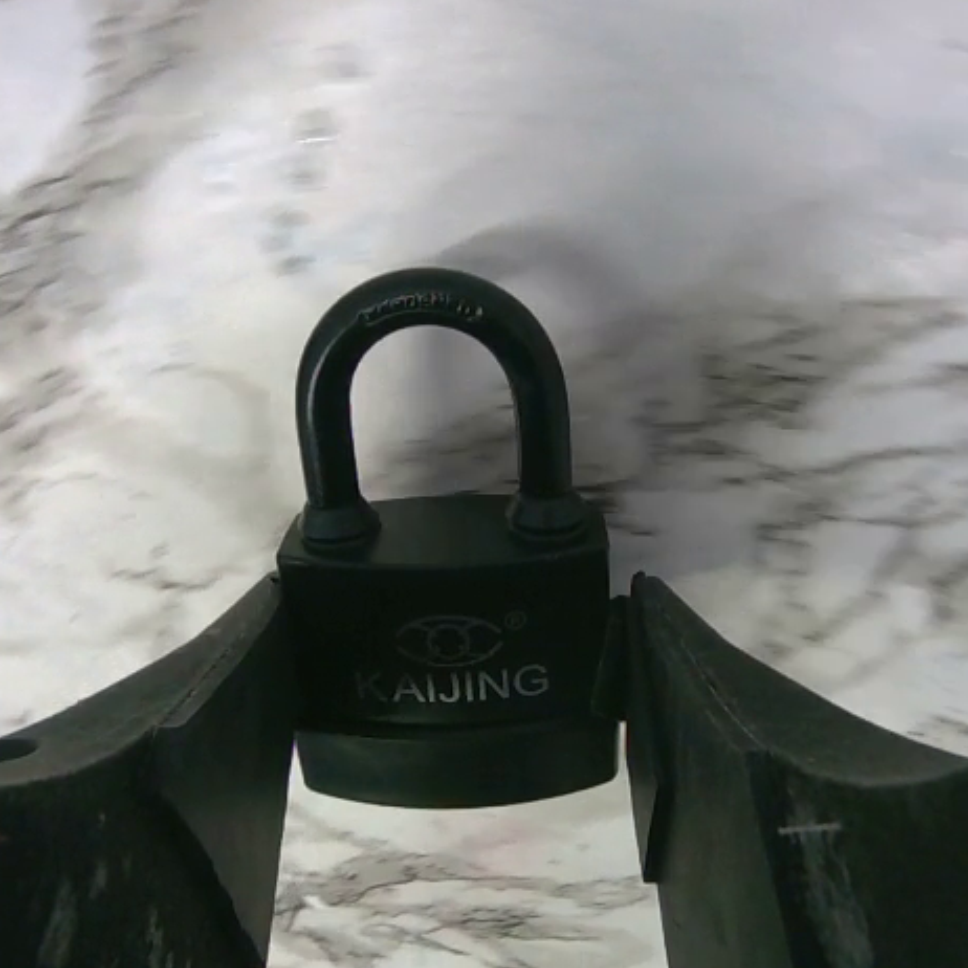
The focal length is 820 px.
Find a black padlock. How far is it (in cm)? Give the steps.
Position in the image: (447, 614)
Edge pixels: (427, 268), (456, 806)
Size in pixels = √((456 − 427)² + (806 − 268)²) = 539 px
Physical size ≈ 8.5 cm
Depth = focal length × physical size ÷ size in pixels = 820 × 8.5 ÷ 539 = 12.9 cm
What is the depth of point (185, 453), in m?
0.17
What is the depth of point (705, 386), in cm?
14.0
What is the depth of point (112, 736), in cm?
7.8
